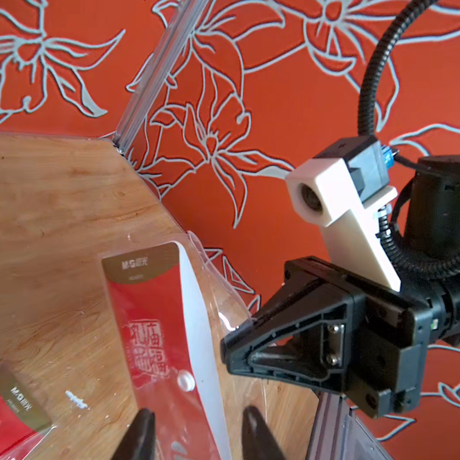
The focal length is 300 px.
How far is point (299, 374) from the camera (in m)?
0.188
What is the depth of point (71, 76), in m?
0.547
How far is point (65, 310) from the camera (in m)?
0.381
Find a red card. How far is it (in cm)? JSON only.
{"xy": [155, 294], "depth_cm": 17.4}
